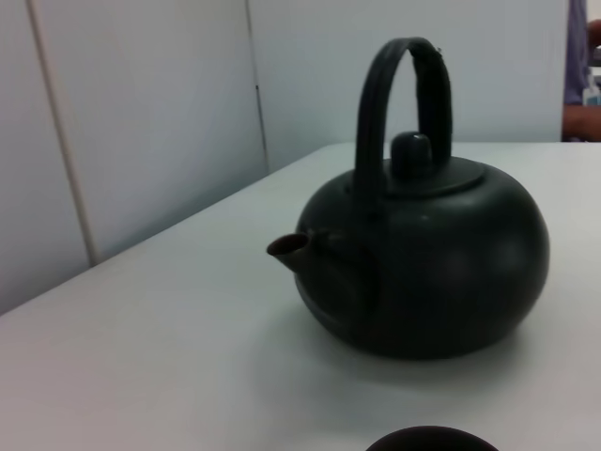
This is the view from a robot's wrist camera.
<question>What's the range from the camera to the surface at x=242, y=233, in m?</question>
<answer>Approx. 0.501 m</answer>
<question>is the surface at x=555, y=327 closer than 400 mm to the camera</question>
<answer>Yes</answer>
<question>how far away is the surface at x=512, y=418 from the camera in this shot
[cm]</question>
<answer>Approx. 24.3 cm</answer>
